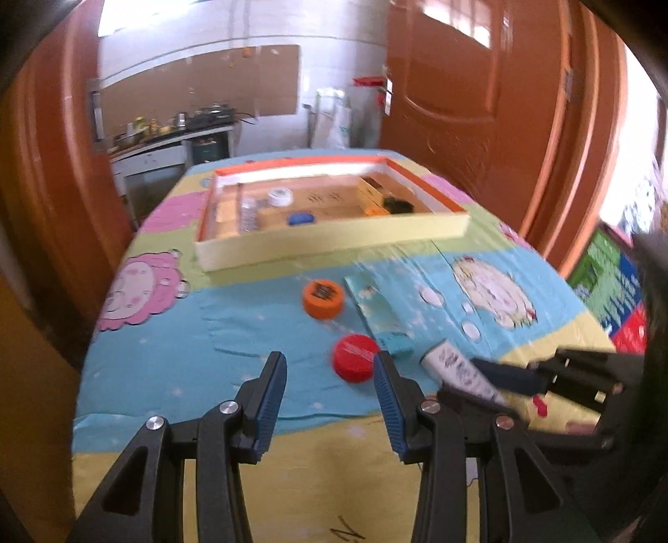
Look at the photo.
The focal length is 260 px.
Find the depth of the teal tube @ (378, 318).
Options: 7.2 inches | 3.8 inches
7.2 inches
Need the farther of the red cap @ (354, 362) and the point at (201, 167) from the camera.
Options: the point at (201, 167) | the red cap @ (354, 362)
the point at (201, 167)
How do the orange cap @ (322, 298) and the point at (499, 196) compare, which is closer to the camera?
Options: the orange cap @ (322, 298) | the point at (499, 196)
the orange cap @ (322, 298)
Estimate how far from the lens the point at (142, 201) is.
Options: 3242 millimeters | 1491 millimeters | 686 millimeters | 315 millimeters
1491 millimeters
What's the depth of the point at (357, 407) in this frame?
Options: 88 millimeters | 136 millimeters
136 millimeters
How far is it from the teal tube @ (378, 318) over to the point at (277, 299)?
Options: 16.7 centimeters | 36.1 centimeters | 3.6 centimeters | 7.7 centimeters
7.7 centimeters
